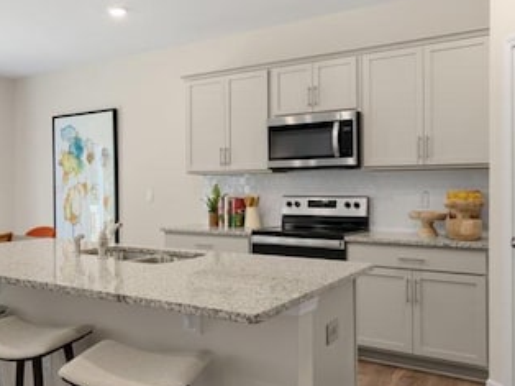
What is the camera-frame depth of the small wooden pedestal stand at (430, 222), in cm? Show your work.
Edge pixels: (409, 215), (447, 215)
Actual span parallel to the image plane ≈ 26.2 cm
Span in pixels = 447 − 409 = 38 px
Focal length ≈ 540 px
Distance = focal length × actual span ÷ span in pixels = 540 × 26.2 ÷ 38 = 372.3 cm
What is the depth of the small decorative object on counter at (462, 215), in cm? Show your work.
Edge pixels: (464, 189), (464, 241)
Actual span parallel to the image plane ≈ 33.4 cm
Span in pixels = 241 − 189 = 52 px
Distance = focal length × actual span ÷ span in pixels = 540 × 33.4 ÷ 52 = 346.8 cm
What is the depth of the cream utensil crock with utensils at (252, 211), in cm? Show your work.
Edge pixels: (250, 195), (253, 230)
Actual span parallel to the image plane ≈ 31.1 cm
Span in pixels = √((253 − 250)² + (230 − 195)²) = 35 px
Distance = focal length × actual span ÷ span in pixels = 540 × 31.1 ÷ 35 = 479.8 cm
